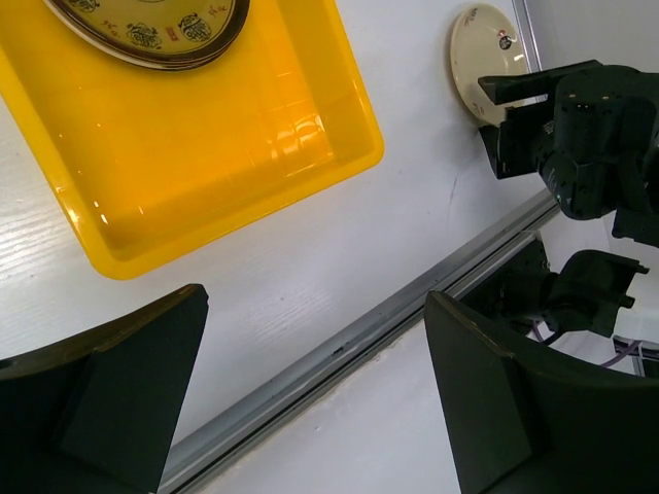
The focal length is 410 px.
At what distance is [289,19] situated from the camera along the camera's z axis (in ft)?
1.180

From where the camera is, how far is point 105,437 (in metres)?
0.085

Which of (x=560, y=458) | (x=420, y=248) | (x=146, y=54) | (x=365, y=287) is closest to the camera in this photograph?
(x=560, y=458)

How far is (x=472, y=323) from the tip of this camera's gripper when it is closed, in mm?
62

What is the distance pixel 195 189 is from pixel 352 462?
0.308 m

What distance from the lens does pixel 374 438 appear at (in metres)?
0.424

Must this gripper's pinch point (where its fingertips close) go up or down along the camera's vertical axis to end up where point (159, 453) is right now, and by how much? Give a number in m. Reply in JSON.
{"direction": "down", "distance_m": 0.040}

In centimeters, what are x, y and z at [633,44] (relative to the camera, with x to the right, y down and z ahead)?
(42.3, -28.7, 55.7)

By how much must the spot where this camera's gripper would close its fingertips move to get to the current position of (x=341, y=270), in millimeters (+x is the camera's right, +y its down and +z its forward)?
(18, 3, 256)

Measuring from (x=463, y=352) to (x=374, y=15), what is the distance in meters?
0.423

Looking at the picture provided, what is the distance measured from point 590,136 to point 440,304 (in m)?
0.268

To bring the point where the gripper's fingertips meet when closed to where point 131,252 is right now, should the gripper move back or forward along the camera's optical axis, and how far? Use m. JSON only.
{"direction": "forward", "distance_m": 0.117}

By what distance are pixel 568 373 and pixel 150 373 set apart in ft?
0.317

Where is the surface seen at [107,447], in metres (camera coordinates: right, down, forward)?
(-0.048, 0.042, 0.086)

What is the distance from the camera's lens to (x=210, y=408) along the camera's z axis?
0.336m

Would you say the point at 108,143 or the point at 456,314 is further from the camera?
the point at 108,143

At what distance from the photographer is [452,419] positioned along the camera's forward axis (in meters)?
0.114

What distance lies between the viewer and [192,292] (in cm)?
13.7

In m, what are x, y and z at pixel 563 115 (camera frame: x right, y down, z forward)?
(0.184, -0.106, 0.314)

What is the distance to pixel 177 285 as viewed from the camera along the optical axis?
32.1 centimetres

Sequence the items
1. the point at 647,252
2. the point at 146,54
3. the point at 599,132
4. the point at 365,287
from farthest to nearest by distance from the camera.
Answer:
the point at 647,252 → the point at 365,287 → the point at 599,132 → the point at 146,54

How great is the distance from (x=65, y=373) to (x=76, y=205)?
7.64 inches

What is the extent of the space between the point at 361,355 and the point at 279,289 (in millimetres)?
120

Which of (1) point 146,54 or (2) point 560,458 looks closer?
(2) point 560,458

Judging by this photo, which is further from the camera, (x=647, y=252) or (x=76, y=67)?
(x=647, y=252)

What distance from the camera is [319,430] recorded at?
1.271 feet

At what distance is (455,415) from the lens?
11.2cm
